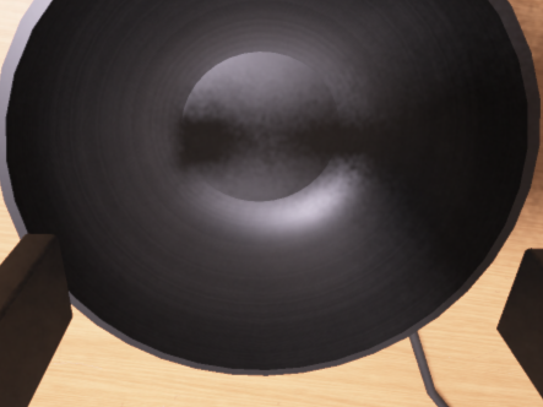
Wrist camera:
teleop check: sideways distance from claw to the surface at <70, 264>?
Around 6.5 cm left.
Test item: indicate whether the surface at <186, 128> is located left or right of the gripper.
Left, I think.
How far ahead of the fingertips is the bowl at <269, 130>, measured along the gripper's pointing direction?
7.6 cm ahead.
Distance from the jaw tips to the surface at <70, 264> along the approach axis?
3.6 cm forward.
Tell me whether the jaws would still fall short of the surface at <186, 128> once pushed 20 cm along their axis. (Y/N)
N
